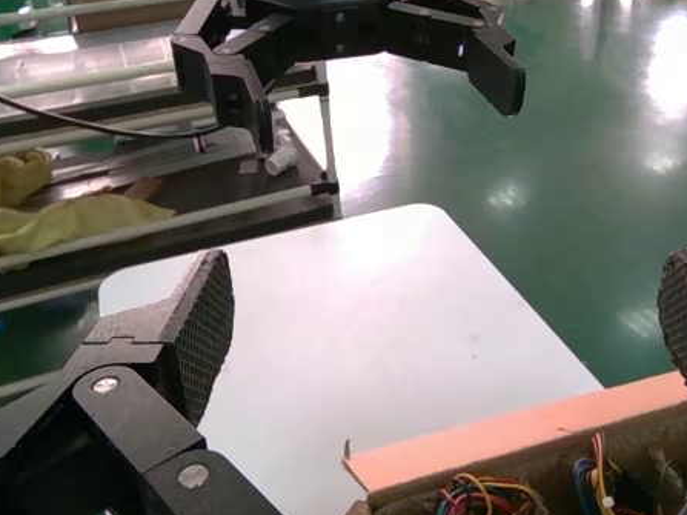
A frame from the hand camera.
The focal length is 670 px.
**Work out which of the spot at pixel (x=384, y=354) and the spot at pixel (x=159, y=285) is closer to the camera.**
the spot at pixel (x=384, y=354)

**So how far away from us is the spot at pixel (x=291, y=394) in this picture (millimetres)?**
792 millimeters

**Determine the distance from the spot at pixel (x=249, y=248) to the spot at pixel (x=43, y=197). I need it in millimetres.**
968 millimeters

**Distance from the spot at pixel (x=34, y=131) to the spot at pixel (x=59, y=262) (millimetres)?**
310 millimeters

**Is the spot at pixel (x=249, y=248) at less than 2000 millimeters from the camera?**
yes

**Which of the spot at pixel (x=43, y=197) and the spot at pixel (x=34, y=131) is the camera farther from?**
the spot at pixel (x=43, y=197)

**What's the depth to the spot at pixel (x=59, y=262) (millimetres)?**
1525 millimeters

